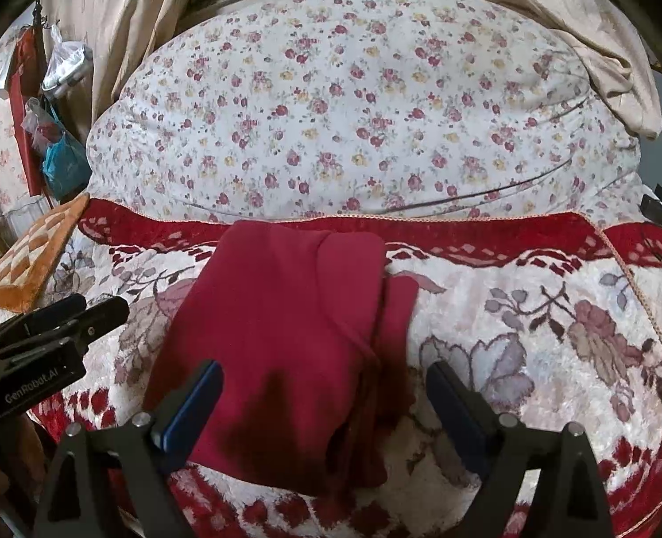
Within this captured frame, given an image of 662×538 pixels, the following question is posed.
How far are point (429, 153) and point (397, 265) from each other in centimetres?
23.2

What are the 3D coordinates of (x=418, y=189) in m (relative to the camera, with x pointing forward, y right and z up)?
(0.435, 0.149, 0.138)

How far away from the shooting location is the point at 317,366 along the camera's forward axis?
161mm

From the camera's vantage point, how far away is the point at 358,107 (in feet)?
1.442

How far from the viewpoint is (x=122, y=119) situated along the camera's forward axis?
53.3 cm

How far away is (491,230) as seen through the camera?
401 millimetres

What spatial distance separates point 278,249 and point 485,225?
0.360 metres

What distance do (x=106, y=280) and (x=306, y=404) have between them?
1.616 feet

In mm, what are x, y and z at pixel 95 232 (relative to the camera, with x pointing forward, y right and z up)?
(445, -539, 96)

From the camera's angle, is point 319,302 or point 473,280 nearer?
point 319,302

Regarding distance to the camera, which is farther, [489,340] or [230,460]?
[489,340]

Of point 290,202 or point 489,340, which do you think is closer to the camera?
point 489,340

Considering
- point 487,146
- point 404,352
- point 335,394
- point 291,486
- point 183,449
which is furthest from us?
point 487,146

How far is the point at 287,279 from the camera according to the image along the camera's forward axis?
0.220m

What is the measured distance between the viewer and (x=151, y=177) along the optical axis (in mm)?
532

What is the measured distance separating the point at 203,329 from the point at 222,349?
0.095ft

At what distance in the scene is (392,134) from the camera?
1.424 ft

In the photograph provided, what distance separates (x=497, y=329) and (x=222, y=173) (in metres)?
0.532

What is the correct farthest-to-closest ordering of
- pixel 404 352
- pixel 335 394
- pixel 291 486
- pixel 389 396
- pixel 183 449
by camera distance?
pixel 404 352, pixel 389 396, pixel 335 394, pixel 291 486, pixel 183 449

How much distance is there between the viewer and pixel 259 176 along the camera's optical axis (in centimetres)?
48.4

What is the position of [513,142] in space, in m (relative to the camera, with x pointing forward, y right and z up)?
(0.390, 0.348, 0.246)

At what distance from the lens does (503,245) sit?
1.222ft

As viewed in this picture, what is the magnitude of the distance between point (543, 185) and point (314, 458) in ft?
1.816
